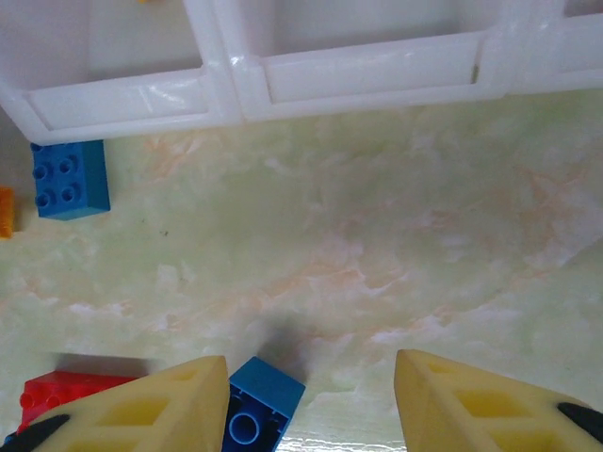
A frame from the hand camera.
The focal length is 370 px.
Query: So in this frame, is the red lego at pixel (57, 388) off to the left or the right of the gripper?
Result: left
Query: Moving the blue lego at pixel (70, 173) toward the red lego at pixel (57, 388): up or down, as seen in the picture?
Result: down
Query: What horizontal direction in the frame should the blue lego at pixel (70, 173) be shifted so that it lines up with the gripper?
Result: right
